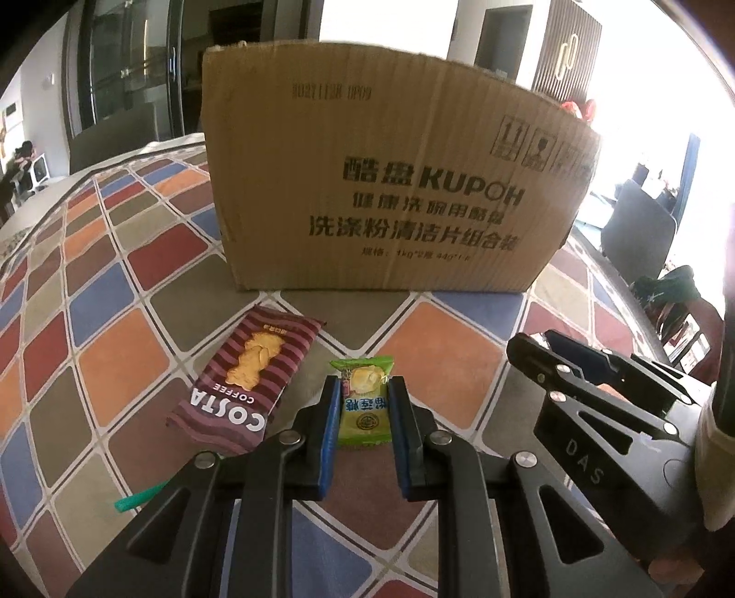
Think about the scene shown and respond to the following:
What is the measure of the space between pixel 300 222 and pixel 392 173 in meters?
0.053

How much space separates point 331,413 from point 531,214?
6.16 inches

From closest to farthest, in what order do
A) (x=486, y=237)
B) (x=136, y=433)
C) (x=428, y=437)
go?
(x=428, y=437) → (x=136, y=433) → (x=486, y=237)

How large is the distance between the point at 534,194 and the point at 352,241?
111 mm

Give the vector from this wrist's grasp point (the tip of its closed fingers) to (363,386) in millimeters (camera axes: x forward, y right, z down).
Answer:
(-15, 0, -4)

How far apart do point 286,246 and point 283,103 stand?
0.079m

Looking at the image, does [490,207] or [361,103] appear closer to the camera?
[361,103]

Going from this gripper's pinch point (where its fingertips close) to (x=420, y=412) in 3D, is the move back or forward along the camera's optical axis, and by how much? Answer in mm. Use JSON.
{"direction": "back", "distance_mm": 38}

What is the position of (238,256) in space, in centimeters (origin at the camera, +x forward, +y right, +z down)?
(15.2, -7.3, -3.3)

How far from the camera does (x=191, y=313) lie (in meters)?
0.161

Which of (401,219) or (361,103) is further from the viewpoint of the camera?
(401,219)

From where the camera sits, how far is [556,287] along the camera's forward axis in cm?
23.0

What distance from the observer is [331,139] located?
0.105m

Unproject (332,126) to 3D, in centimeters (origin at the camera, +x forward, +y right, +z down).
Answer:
(10.1, -1.3, -7.9)

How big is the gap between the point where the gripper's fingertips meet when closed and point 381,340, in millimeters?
42

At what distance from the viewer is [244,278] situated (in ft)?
0.547

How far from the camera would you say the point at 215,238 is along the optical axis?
213 millimetres

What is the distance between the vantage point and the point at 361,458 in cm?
12.1

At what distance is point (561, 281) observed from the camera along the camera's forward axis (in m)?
0.238

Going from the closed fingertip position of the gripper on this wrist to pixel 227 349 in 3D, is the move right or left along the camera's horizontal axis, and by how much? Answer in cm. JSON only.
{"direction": "left", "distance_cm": 6.7}

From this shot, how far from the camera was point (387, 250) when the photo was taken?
0.162 m

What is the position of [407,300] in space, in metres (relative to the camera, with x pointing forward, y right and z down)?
(0.191, 0.029, -0.008)

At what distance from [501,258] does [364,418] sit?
139 mm

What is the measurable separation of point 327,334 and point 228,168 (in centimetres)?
10.6

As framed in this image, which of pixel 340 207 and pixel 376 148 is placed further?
pixel 340 207

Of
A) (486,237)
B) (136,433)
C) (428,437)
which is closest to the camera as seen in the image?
(428,437)

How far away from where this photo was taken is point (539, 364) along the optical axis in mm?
122
